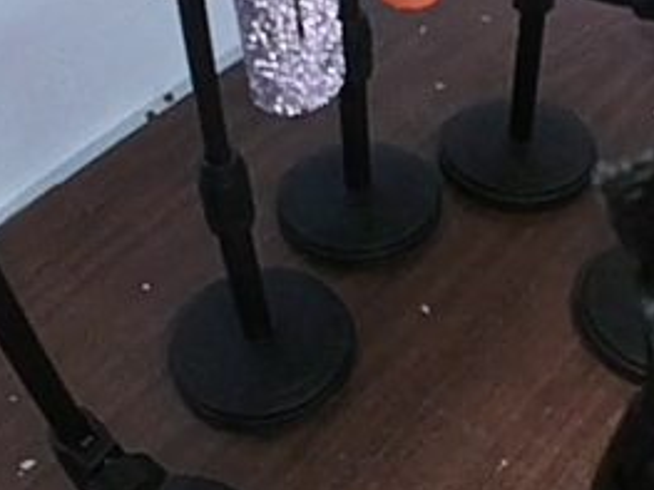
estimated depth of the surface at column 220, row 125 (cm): 36
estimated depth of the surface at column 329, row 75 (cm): 32
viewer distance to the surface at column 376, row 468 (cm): 43
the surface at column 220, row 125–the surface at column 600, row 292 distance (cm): 25
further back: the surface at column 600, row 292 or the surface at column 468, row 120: surface at column 468, row 120
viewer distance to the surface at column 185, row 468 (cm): 44
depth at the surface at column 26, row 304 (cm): 53
